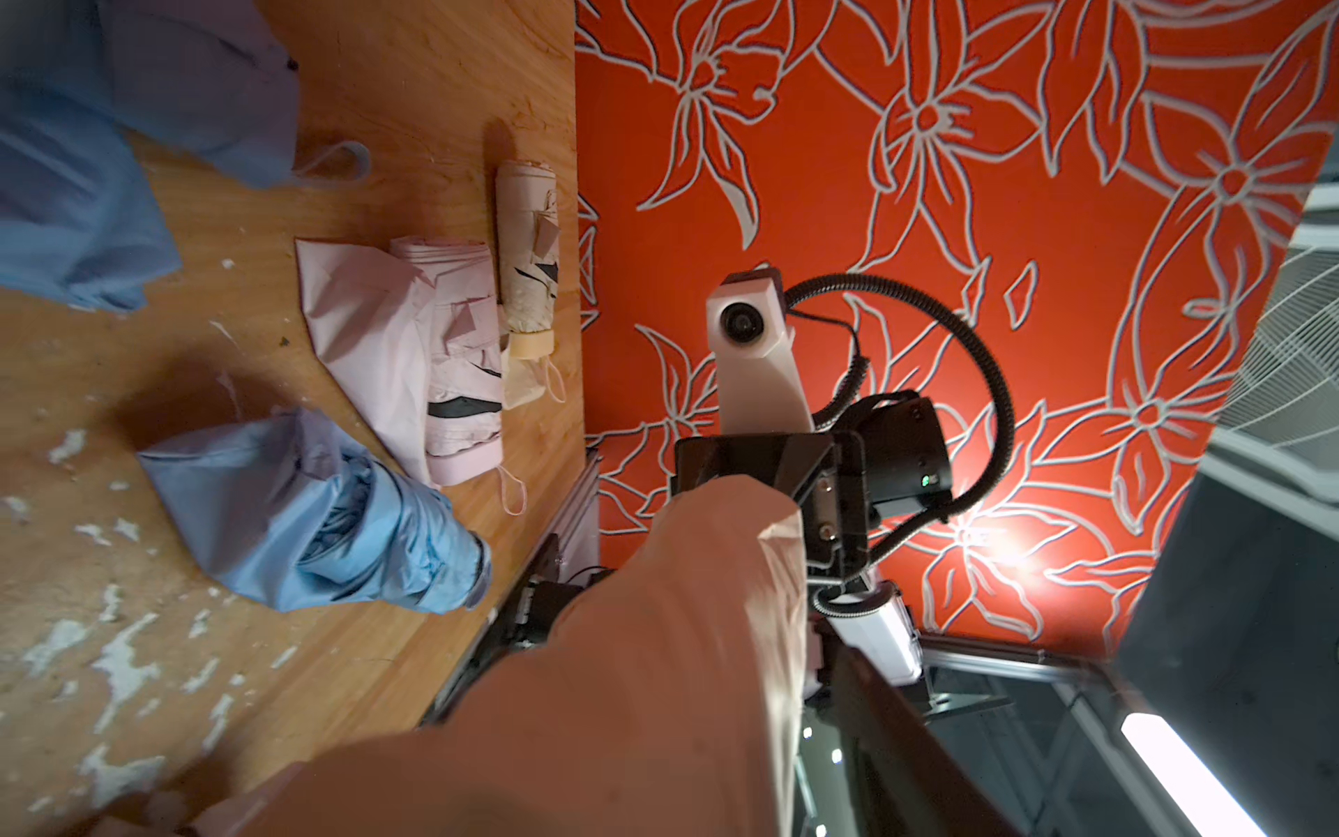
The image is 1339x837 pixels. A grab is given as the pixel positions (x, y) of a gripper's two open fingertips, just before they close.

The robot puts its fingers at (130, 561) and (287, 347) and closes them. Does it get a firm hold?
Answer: No

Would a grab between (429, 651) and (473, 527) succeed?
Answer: No

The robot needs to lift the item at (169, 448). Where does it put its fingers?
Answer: [[325, 618], [404, 459]]

